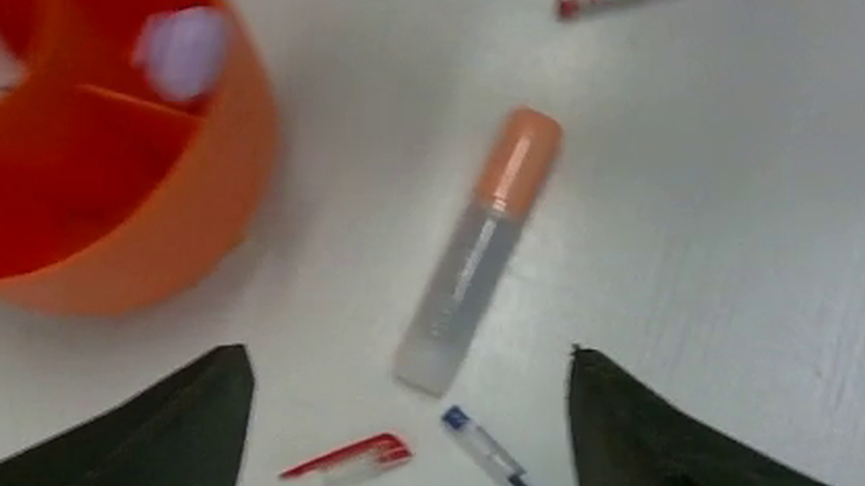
To line the gripper up with the blue pen at (x=505, y=472), it needs to move three centimetres to the right.
The gap between the jaw tips and the orange-cap marker is about seventeen centimetres.
In the gripper's forward direction, the gap from the tips to the orange tub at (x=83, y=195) measures thirteen centimetres.
